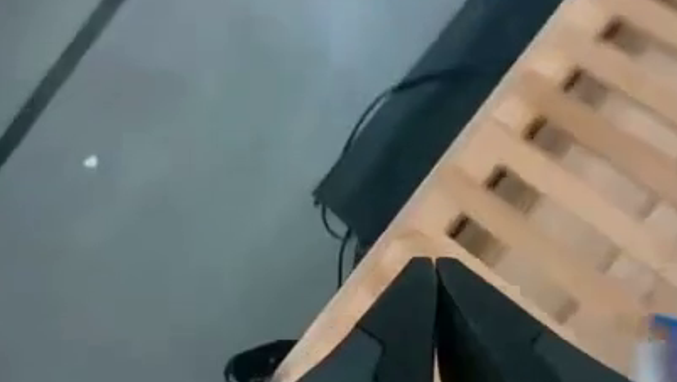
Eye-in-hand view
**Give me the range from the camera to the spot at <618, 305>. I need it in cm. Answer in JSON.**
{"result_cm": 20.7}

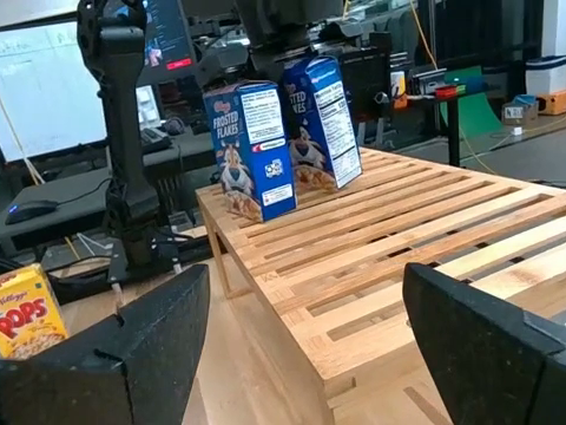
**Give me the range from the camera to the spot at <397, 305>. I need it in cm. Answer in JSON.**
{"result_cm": 21.2}

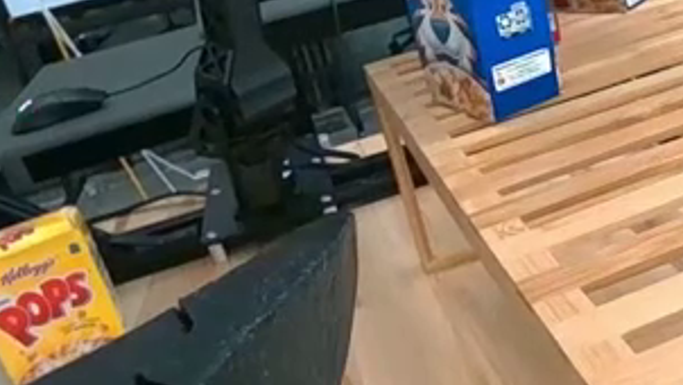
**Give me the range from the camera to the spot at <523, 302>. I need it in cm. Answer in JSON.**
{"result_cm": 22.5}

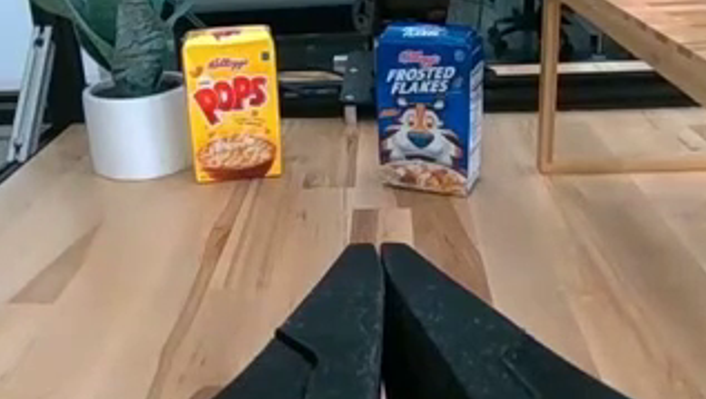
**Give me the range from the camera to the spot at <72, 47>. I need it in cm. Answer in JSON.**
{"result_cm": 74.2}

